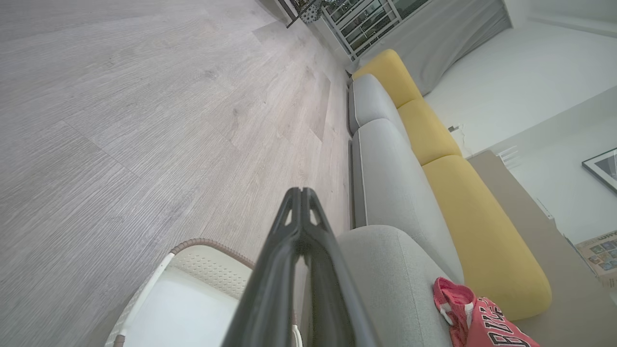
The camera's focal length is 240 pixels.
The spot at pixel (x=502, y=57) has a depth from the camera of 2.75 m.
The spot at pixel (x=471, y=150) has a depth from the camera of 2.12 m.
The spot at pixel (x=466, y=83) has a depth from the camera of 2.87 m.
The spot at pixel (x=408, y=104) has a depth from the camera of 2.74 m.
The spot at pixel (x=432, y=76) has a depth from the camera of 3.25 m.
